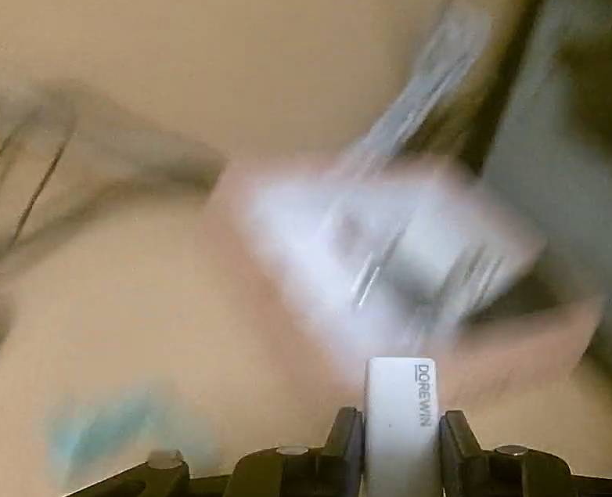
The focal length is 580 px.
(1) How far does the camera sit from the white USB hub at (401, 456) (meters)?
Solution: 0.127 m.
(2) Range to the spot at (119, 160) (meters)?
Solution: 0.443 m.
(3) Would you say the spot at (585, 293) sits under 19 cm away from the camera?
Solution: No.
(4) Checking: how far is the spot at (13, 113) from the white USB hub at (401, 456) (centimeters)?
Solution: 37.5 cm.
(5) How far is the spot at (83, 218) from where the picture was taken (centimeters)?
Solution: 43.5 cm.
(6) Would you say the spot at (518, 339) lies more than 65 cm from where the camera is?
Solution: No.
